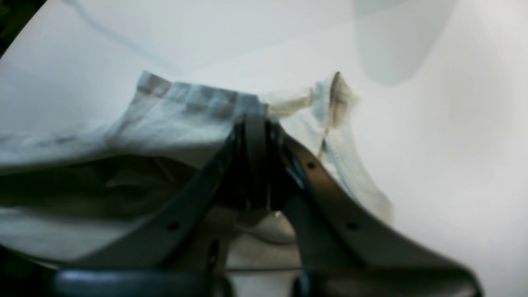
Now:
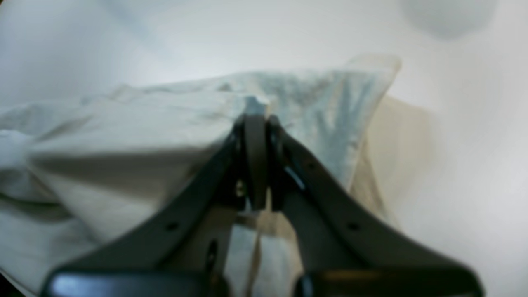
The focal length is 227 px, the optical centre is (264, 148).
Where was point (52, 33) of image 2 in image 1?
[118, 76]
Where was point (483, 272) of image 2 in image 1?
[434, 204]
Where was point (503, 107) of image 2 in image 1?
[433, 118]
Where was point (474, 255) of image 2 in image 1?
[428, 196]
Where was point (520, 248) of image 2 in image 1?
[451, 190]
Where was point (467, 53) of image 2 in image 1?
[411, 90]
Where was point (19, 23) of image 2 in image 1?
[84, 69]
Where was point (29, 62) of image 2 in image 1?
[101, 97]
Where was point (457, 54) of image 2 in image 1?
[405, 91]
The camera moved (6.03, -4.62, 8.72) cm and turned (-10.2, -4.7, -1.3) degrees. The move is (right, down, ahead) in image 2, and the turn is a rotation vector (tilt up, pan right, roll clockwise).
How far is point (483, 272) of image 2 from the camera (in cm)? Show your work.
Same point in image 1: (434, 204)
Lens distortion: small
With the camera's turn undone = (434, 204) rotated by (10.2, 4.7, 1.3) degrees = (458, 169)
Shift in y = 169 − 272 = -103 px
Pixels from centre = 169 − 148 = 21 px
Depth = (focal length × move down − pixels from centre × move ahead) / shift = (227 × (-4.62) − 21 × 8.72) / (-103) = (-1048.74 − 183.12) / (-103) = -1231.86 / (-103) = 12.0 cm
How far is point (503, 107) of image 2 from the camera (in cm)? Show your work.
Same point in image 1: (433, 118)
Lens distortion: small
With the camera's turn undone = (433, 118) rotated by (10.2, 4.7, 1.3) degrees = (473, 76)
Shift in y = 76 − 107 = -31 px
Pixels from centre = 76 − 148 = -72 px
Depth = (focal length × move down − pixels from centre × move ahead) / shift = (227 × (-4.62) − (-72) × 8.72) / (-31) = (-1048.74 − (-627.84)) / (-31) = -420.9 / (-31) = 13.6 cm
